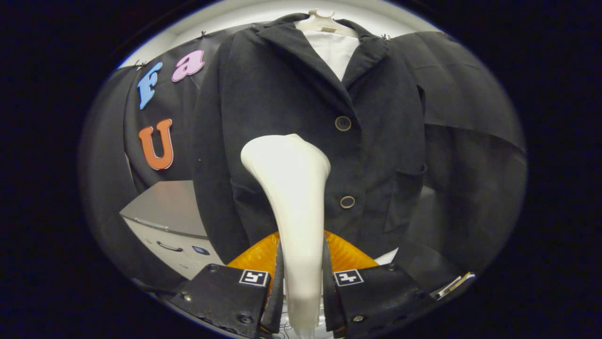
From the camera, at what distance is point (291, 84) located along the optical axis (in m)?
0.163

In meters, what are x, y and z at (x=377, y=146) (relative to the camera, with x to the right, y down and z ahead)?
(0.107, -0.043, 0.204)

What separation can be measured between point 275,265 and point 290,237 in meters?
0.033

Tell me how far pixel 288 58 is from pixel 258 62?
0.139ft

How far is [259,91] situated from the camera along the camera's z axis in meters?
0.160

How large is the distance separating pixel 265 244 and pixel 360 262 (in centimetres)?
7.7

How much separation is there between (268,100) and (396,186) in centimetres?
24.4

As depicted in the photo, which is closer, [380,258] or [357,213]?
[357,213]

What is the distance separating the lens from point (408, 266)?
0.657 meters

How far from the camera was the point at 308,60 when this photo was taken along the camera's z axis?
0.140 m

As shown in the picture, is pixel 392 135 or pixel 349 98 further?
pixel 392 135

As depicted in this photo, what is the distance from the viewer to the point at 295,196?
4.66 inches

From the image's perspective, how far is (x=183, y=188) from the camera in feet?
1.320

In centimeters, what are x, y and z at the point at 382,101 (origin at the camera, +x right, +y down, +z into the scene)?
(12.1, -12.5, 19.2)

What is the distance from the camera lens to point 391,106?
19.5cm

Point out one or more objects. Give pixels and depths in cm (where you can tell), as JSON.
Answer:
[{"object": "dark jacket", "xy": [301, 94], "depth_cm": 16.9}, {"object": "white hanger", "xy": [324, 21]}, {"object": "grey appliance", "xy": [169, 221]}, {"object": "white shirt", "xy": [336, 52]}, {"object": "white garment steamer", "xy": [291, 188], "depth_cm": 12.0}]

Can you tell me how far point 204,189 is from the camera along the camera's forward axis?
0.181 meters
